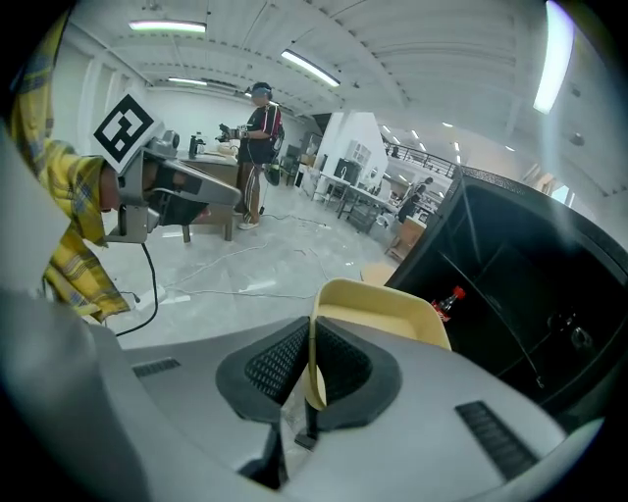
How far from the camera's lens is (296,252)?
164.3 cm

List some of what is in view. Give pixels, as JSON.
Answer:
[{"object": "yellow container", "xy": [388, 314]}]

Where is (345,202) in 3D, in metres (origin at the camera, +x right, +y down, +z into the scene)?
(0.713, -1.058, 3.288)

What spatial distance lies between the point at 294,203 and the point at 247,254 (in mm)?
1971

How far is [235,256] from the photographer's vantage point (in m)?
1.261

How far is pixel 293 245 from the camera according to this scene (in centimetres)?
173.6

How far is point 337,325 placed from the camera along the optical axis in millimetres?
92

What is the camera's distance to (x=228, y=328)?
748 millimetres

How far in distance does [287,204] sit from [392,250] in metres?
2.156

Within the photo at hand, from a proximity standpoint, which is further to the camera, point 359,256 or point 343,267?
point 359,256

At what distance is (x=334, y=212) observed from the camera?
3471mm

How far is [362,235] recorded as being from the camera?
2.835 metres

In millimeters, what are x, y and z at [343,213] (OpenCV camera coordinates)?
(700, -850, 3485)

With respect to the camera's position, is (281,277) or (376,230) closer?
(281,277)

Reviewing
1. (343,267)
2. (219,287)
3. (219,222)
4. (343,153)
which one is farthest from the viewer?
(343,153)

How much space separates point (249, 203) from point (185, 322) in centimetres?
131.3

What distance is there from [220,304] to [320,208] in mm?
2896

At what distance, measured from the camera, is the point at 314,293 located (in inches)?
48.64
